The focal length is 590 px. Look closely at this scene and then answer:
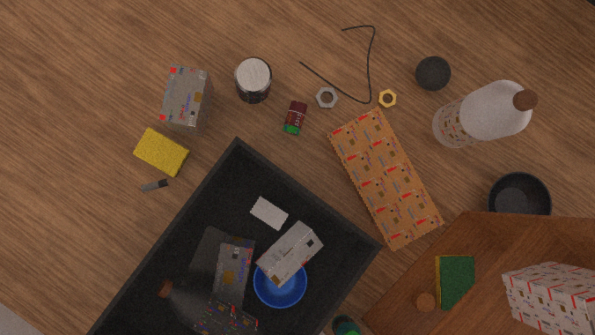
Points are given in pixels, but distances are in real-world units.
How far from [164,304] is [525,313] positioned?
2.088ft

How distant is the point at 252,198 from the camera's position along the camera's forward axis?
113.4 cm

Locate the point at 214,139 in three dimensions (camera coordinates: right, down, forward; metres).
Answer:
(-0.160, -0.053, 1.138)

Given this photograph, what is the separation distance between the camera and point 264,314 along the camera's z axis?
1125 mm

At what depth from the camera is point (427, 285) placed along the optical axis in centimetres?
114.8

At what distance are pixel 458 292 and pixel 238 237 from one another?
0.418 metres

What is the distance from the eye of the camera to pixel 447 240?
1.155m

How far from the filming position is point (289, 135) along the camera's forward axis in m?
1.149

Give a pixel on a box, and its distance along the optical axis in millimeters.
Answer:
[384, 179], 1123 millimeters

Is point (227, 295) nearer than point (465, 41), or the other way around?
point (227, 295)

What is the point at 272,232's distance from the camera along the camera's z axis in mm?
1134

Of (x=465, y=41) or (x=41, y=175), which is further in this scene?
(x=465, y=41)

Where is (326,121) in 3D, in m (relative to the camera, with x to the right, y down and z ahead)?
(0.055, -0.090, 1.155)

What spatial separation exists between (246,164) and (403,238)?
1.072ft

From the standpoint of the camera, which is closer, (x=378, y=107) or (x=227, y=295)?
(x=227, y=295)

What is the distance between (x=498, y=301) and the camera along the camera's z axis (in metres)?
0.847

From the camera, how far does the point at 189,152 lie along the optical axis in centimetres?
111.4

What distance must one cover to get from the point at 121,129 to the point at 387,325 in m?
0.630

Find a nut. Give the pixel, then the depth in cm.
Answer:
(390, 94), 115.5 cm

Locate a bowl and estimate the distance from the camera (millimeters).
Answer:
(519, 195), 1171 millimeters
